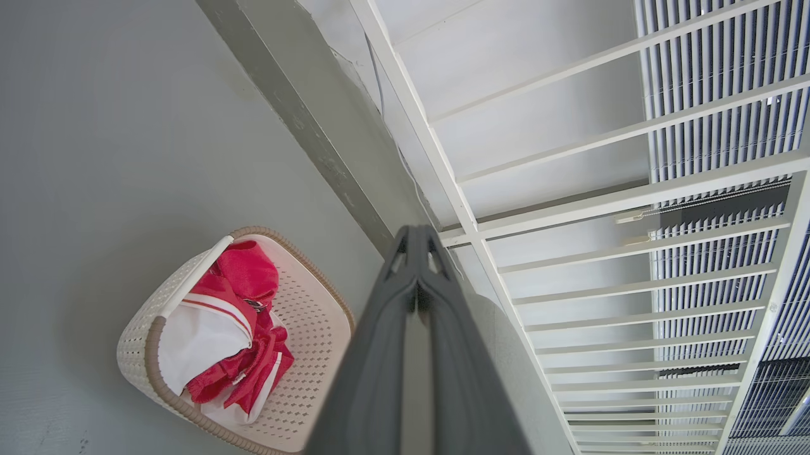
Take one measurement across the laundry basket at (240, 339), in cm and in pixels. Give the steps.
Actual size: about 22.8 cm
Edges: (194, 423), (293, 246)
Size in the image = sqrt((293 - 194)^2 + (423 - 246)^2) = 203 px
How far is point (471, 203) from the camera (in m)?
1.207
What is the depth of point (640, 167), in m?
0.981
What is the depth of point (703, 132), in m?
0.706
